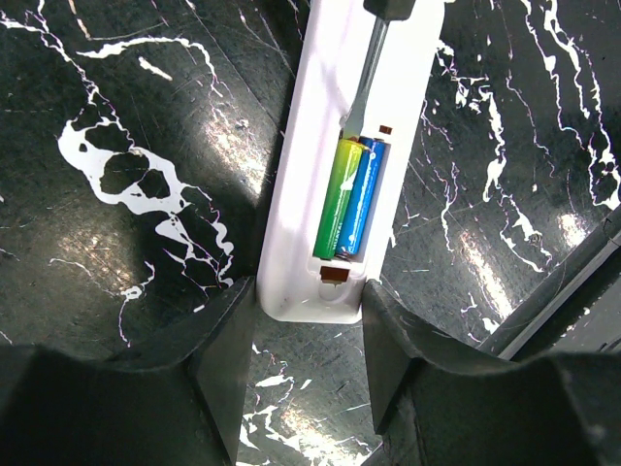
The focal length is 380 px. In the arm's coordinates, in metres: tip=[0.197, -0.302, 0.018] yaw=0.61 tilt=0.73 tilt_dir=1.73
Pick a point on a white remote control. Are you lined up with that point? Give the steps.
White remote control: at (320, 136)
Where the gripper would land if lowered vertically: (307, 285)
Error right in the image ~ 0.001 m
Error up in the image ~ 0.057 m
Image right, in the arm's axes = (cos(yaw), sin(yaw)) = (cos(0.61), sin(0.61)) = (0.820, 0.573)
Image up, in the arm's axes = (-sin(yaw), cos(yaw)) = (-0.573, 0.820)
Move = error right * image right + error up * image up = 0.001 * (0.820, 0.573) + 0.057 * (-0.573, 0.820) = (-0.032, 0.047) m
Goal = tip + move = (0.197, -0.302) + (-0.032, 0.047) = (0.165, -0.255) m
Distance to move = sqrt((-0.032)**2 + 0.047**2) = 0.057 m
Lined up (within 0.02 m)? 0.057 >= 0.02, so no
